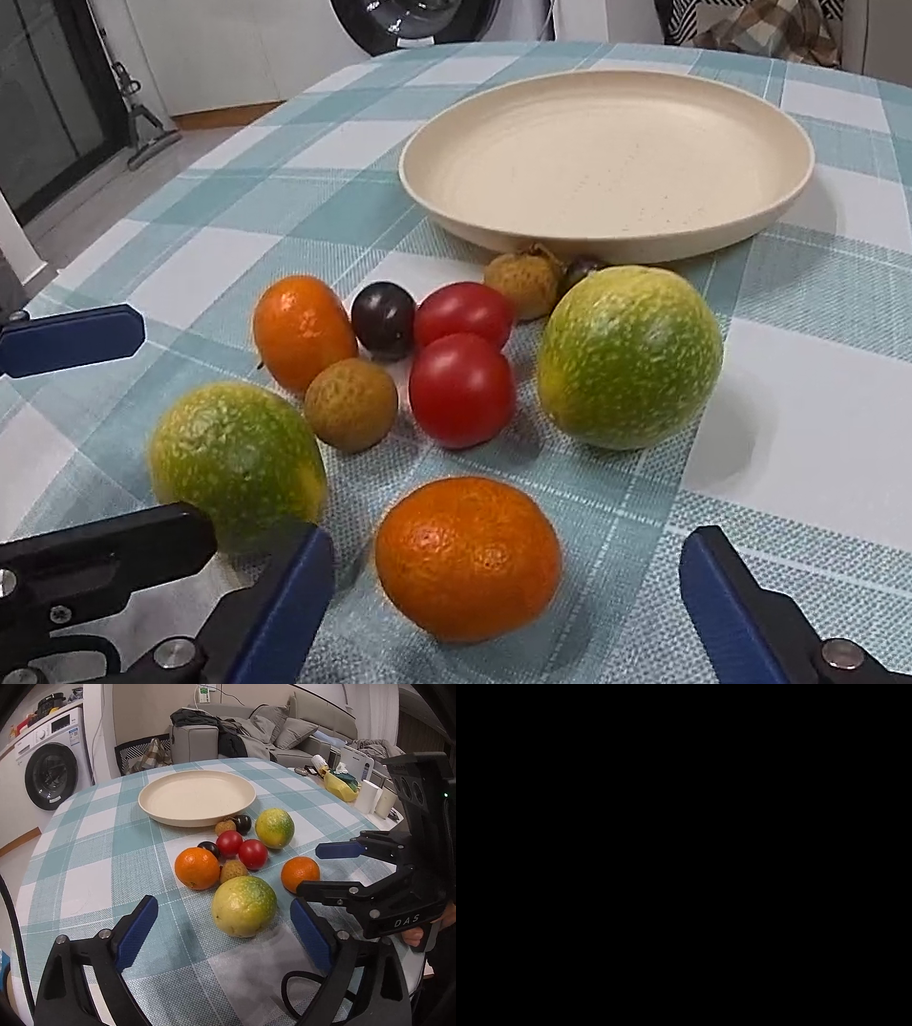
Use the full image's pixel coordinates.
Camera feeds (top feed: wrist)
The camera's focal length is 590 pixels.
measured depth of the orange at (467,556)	11 cm.
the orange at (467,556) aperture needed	4 cm.
